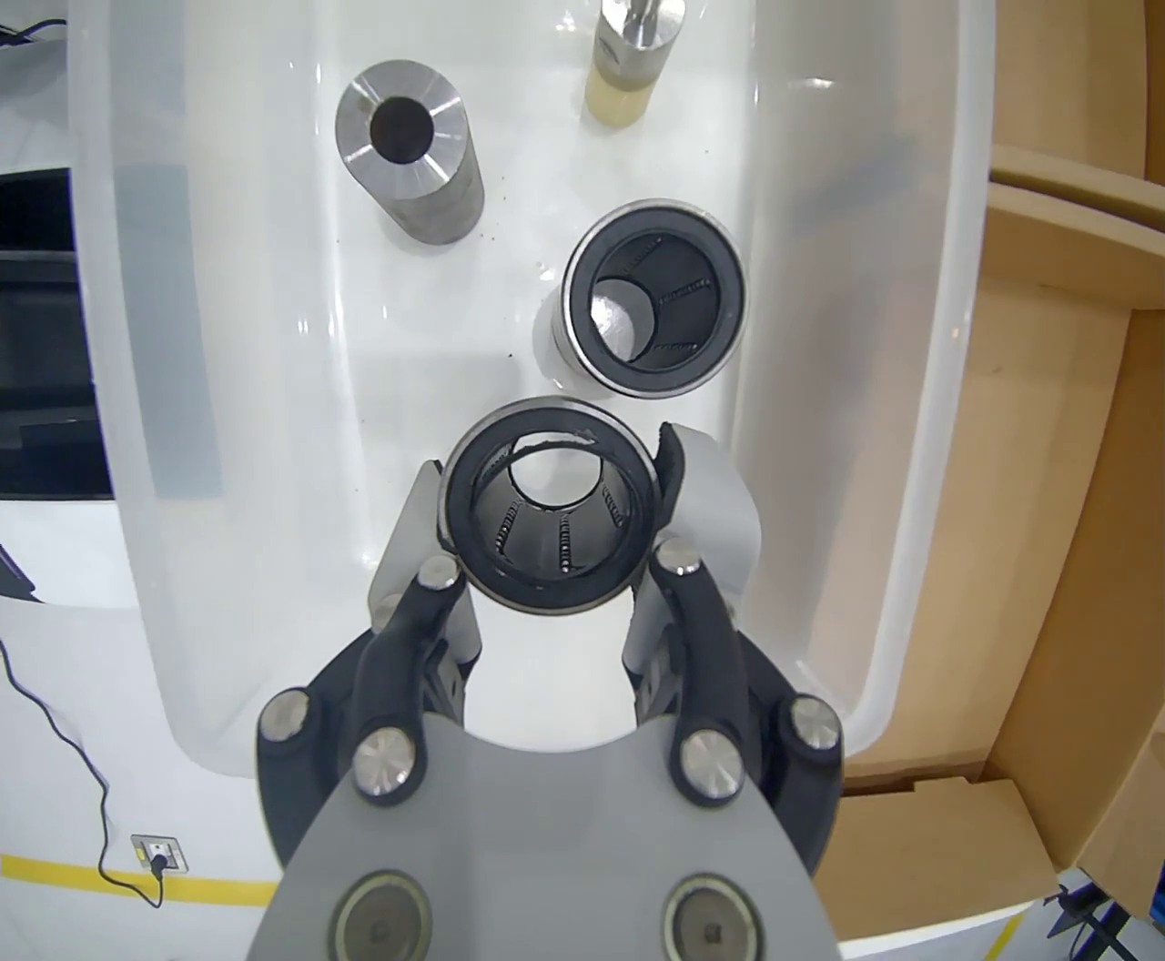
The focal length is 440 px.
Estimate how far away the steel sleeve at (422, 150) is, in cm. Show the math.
Real size ≈ 3.6 cm
Opposite edges: (349, 169), (471, 139)
Size in pixels = √((471 - 349)² + (169 - 139)²) = 126 px
Depth = focal length · real size / size in pixels = 440 · 3.6 / 126 = 12.6 cm
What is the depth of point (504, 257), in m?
0.178
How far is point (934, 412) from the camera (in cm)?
10.1
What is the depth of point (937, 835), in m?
0.228
